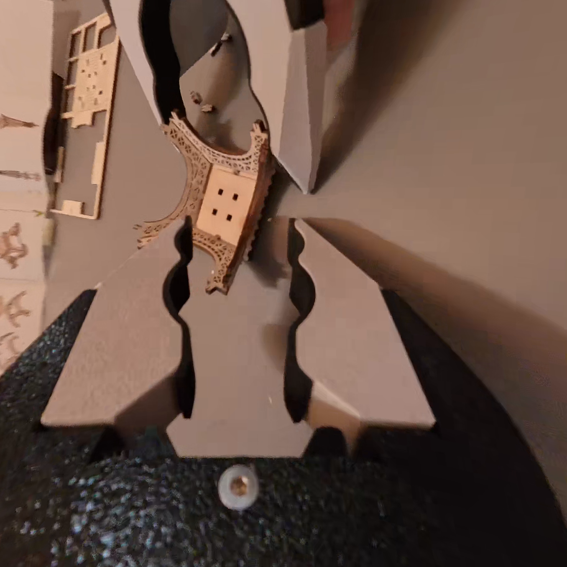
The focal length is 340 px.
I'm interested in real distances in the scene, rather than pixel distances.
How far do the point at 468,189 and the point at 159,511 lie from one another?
12.6 cm

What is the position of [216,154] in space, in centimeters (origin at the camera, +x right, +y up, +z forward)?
(-3.5, 6.7, 16.3)

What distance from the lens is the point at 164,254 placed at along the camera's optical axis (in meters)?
0.10

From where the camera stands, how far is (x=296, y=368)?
0.250 feet

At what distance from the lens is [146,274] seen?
0.314 feet

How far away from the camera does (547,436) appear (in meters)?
0.11

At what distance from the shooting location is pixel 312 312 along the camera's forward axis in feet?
0.29

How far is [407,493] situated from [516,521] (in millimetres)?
17

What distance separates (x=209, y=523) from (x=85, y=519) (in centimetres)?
1.7

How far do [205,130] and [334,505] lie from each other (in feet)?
0.62

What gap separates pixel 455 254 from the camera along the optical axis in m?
0.12

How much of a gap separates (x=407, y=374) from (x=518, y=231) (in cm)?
7.0

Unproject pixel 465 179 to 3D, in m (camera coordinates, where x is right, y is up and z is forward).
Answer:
(0.061, 0.037, 0.122)

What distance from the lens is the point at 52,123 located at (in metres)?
0.28

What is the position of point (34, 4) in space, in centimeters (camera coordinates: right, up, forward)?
(-21.5, 24.2, 24.4)

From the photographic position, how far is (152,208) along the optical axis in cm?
21.2

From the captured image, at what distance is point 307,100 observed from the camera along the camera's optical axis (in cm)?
11.1
